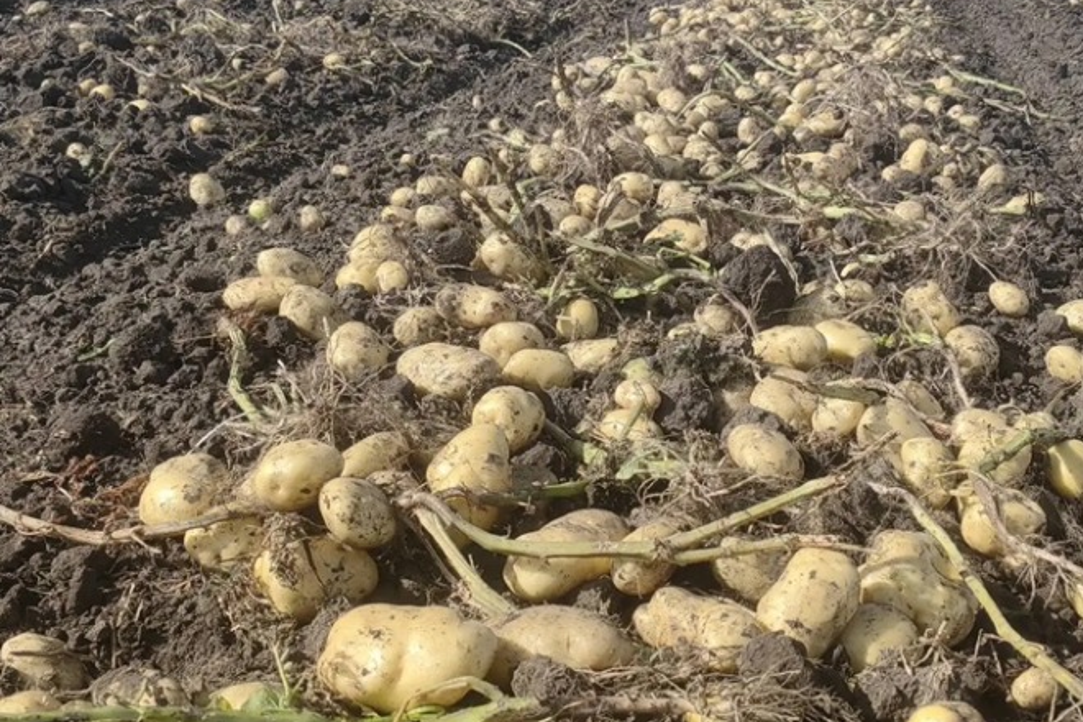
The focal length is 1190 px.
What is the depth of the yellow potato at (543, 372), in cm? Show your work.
Opposite edges: (501, 370), (575, 372)
Actual span ~ 23.0 cm
Span in pixels = sqrt((575 - 501)**2 + (372 - 370)**2) = 74 px
Distance from the camera = focal length * actual span / span in pixels = 1190 * 23.0 / 74 = 369.9 cm
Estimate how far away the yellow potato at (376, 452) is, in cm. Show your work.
Opposite edges: (343, 464), (410, 446)
Actual span ~ 18.1 cm
Span in pixels = sqrt((410 - 343)**2 + (464 - 446)**2) = 69 px
Distance from the camera = focal length * actual span / span in pixels = 1190 * 18.1 / 69 = 312.2 cm
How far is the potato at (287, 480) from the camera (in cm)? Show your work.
Opposite edges: (250, 474), (341, 473)
Actual span ~ 21.9 cm
Span in pixels = sqrt((341 - 250)**2 + (474 - 473)**2) = 91 px
Distance from the camera = focal length * actual span / span in pixels = 1190 * 21.9 / 91 = 286.4 cm
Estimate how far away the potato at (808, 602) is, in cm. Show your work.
Opposite edges: (844, 551), (788, 638)
Actual span ~ 23.2 cm
Span in pixels = sqrt((844 - 788)**2 + (638 - 551)**2) = 103 px
Distance from the camera = focal length * actual span / span in pixels = 1190 * 23.2 / 103 = 268.0 cm
